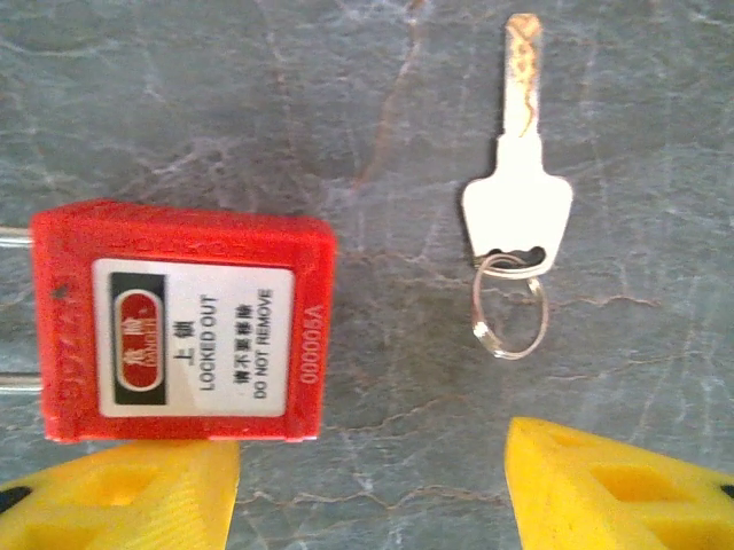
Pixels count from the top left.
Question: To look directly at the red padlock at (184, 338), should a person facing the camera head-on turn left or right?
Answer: Right

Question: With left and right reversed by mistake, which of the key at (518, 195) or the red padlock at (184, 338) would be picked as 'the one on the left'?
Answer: The key

